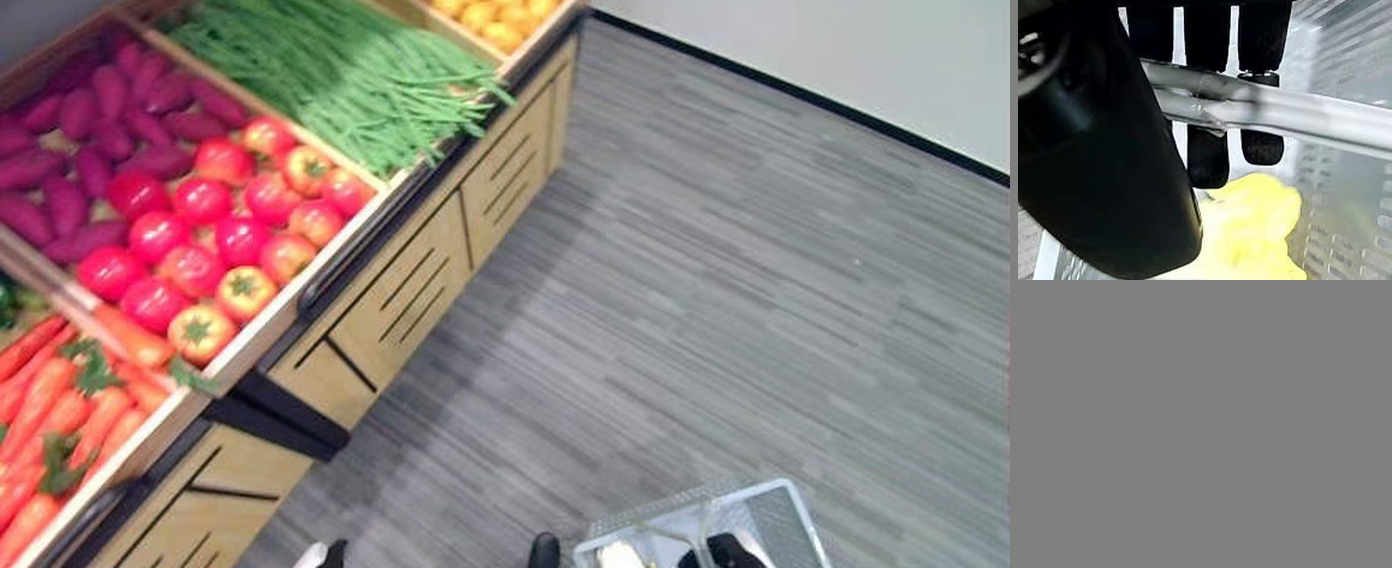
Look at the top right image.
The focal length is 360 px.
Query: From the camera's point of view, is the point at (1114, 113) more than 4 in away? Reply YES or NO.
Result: NO
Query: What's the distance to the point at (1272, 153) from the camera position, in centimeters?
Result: 15.0 cm
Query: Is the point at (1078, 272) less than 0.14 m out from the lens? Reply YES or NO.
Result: NO
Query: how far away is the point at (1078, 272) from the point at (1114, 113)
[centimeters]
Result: 24.9 cm
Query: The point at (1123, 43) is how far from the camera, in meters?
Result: 0.061 m
